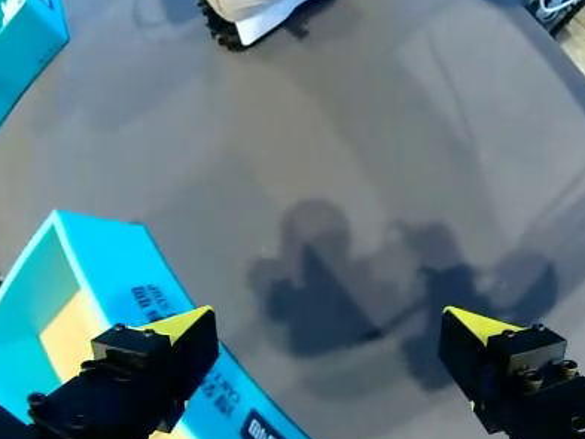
(1) Is the spot at (567,60) less than 0.1 m from the camera? Yes or no?
Solution: no
(2) Is the spot at (552,363) less than 0.038 m from the camera? Yes or no?
Solution: no
(3) Is the spot at (490,375) less than 0.04 m from the camera? Yes or no?
Solution: no
(4) Is the spot at (475,194) less than 0.17 m from the camera? Yes or no?
Solution: no
(5) Is the spot at (362,101) less than 0.6 m from the camera? Yes or no?
Solution: yes
(6) Is the spot at (542,18) less than 0.5 m from the camera? Yes or no?
Solution: no
(7) The spot at (404,259): more than 0.64 m from the lens or not? Yes or no?
Solution: no
(8) Let me check the distance from the spot at (475,194) to the spot at (567,60). Give it in m. A rough figure will do.
Solution: 0.31 m
